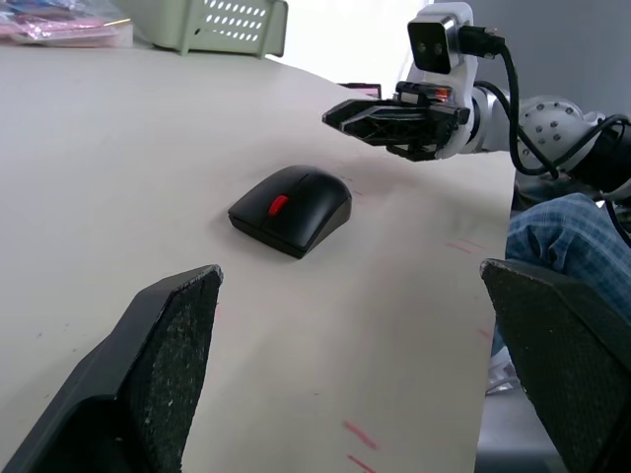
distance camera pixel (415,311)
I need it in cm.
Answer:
22.5 cm
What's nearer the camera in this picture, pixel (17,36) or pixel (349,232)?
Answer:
pixel (349,232)
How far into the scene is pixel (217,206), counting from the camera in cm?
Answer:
26.8 cm
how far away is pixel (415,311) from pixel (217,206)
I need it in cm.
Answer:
14.7 cm
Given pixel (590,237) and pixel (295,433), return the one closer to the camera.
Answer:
pixel (295,433)
